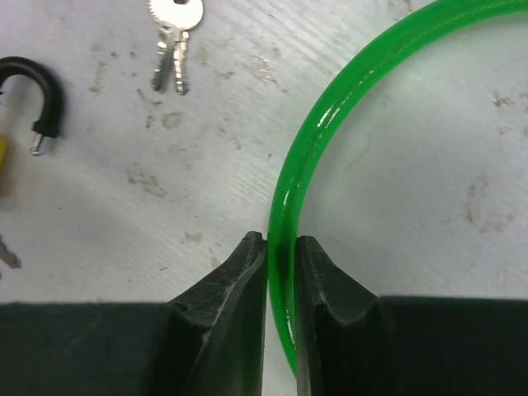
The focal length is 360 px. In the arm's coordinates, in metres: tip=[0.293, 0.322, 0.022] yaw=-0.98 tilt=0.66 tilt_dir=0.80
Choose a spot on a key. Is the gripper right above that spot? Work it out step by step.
Key: at (177, 20)
Where the gripper would land: (280, 241)
Error right in the picture: about -0.045 m
Error up in the picture: about 0.089 m
Picture right, in the arm's axes = (cos(yaw), sin(yaw)) = (cos(-0.98), sin(-0.98)) = (0.557, -0.830)
Picture up, in the arm's axes = (-sin(yaw), cos(yaw)) = (0.830, 0.557)
Move = error right * picture right + error up * picture up = -0.045 * (0.557, -0.830) + 0.089 * (0.830, 0.557) = (0.049, 0.087) m
New position = tip + move = (0.293, 0.322) + (0.049, 0.087) = (0.342, 0.409) m
Length of the move = sqrt(0.049^2 + 0.087^2) = 0.100 m
Lined up (within 0.02 m)? 0.100 >= 0.02, so no
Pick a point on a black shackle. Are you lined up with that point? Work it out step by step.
Black shackle: at (9, 66)
Where the gripper would land: (280, 241)
Error right in the picture: about -0.120 m
Error up in the picture: about 0.072 m
Picture right, in the arm's axes = (cos(yaw), sin(yaw)) = (cos(-0.98), sin(-0.98)) = (0.557, -0.830)
Picture up, in the arm's axes = (-sin(yaw), cos(yaw)) = (0.830, 0.557)
Move = error right * picture right + error up * picture up = -0.120 * (0.557, -0.830) + 0.072 * (0.830, 0.557) = (-0.007, 0.140) m
New position = tip + move = (0.293, 0.322) + (-0.007, 0.140) = (0.286, 0.462) m
Length of the move = sqrt((-0.007)^2 + 0.140^2) = 0.140 m
Lined up (within 0.02 m)? 0.140 >= 0.02, so no
